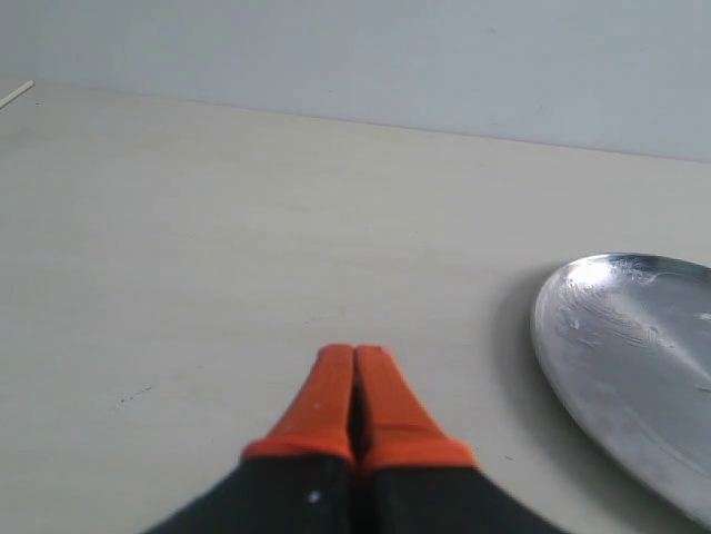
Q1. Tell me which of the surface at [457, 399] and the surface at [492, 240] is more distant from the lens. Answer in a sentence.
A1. The surface at [492, 240] is the farther one.

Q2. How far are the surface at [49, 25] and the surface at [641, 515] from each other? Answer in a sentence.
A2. They're about 68.0 cm apart.

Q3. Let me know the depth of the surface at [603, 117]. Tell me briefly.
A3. Maybe 64.8 cm.

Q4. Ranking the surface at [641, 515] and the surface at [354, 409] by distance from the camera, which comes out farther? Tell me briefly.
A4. Farther: the surface at [641, 515]

